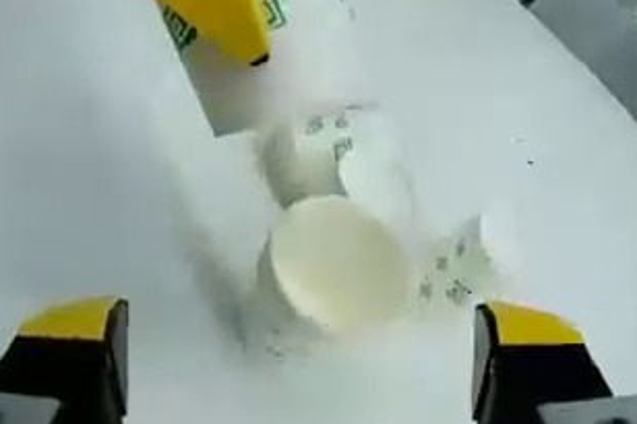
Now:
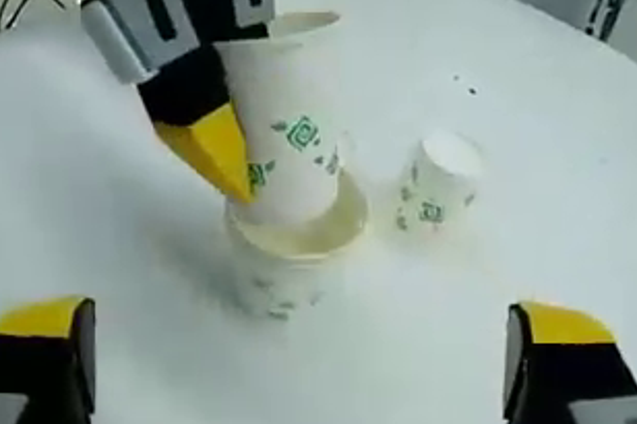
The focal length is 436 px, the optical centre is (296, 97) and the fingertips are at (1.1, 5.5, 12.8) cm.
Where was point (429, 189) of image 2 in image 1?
[466, 268]
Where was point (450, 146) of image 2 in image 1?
[498, 229]
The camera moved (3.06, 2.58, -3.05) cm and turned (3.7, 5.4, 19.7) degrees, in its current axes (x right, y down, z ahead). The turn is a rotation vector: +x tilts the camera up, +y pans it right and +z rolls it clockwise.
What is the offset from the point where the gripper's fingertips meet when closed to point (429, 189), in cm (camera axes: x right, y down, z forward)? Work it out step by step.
In image 1: (466, 268)
Lens distortion: too large to triangulate
Depth ≈ 28.7 cm
Right of the camera ≈ 9.1 cm
Down from the camera ≈ 6.4 cm
Offset = (right, down, depth) − fingertips = (9.1, 6.4, 28.7) − (1.1, 5.5, 12.8) = (8.0, 0.9, 15.9) cm
Between the fingers? no
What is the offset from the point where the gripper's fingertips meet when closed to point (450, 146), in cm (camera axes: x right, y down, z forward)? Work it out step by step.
In image 1: (498, 229)
Lens distortion: too large to triangulate
Depth ≈ 30.0 cm
Right of the camera ≈ 11.1 cm
Down from the camera ≈ 3.6 cm
Offset = (right, down, depth) − fingertips = (11.1, 3.6, 30.0) − (1.1, 5.5, 12.8) = (10.0, -1.9, 17.2) cm
Between the fingers? no
